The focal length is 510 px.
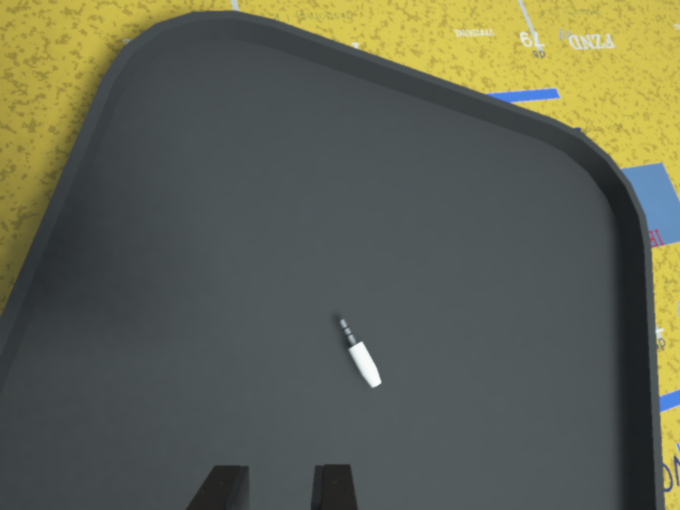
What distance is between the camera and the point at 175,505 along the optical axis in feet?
0.675

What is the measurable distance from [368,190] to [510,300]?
98 millimetres

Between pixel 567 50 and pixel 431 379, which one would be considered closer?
pixel 431 379

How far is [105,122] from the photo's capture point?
242 mm

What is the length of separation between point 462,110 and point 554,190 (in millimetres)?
75

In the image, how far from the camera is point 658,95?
1.214ft

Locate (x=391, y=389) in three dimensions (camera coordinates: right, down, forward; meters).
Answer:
(0.025, 0.065, 0.245)

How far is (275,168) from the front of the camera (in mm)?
264

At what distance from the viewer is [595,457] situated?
0.864 ft

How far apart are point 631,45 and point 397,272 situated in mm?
275

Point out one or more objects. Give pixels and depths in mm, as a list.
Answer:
- plug [361, 357]: 238 mm
- tray [303, 229]: 258 mm

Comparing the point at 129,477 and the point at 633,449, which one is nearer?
the point at 129,477

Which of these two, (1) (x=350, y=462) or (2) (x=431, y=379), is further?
(2) (x=431, y=379)

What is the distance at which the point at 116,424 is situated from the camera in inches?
8.22

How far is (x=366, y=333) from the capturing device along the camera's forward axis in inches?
9.85

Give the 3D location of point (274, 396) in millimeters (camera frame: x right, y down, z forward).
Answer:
(-30, 64, 229)

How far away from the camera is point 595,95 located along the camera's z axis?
0.352m
